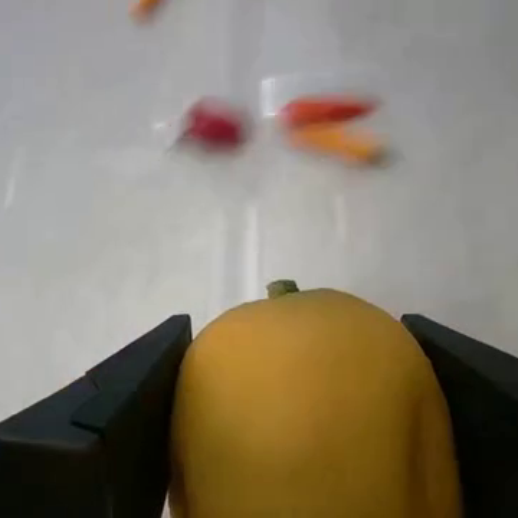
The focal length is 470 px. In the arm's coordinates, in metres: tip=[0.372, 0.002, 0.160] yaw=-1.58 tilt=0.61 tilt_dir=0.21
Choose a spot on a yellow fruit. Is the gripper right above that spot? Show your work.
Yellow fruit: at (314, 396)
Where the gripper would land: (298, 345)
Offset right in the image ~ 0.005 m
Offset up in the image ~ -0.011 m
Image right, in the arm's axes = (cos(yaw), sin(yaw)) = (cos(-1.58), sin(-1.58)) = (-0.009, -1.000)
Image up, in the arm's axes = (-sin(yaw), cos(yaw)) = (1.000, -0.009)
Move = offset right * image right + offset up * image up = 0.005 * (-0.009, -1.000) + (-0.011) * (1.000, -0.009) = (-0.011, -0.005) m
Goal = tip + move = (0.372, 0.002) + (-0.011, -0.005) = (0.361, -0.003) m
Length of the move = sqrt((-0.011)**2 + (-0.005)**2) = 0.012 m
Lined up (within 0.02 m)? 0.012 < 0.02, so yes
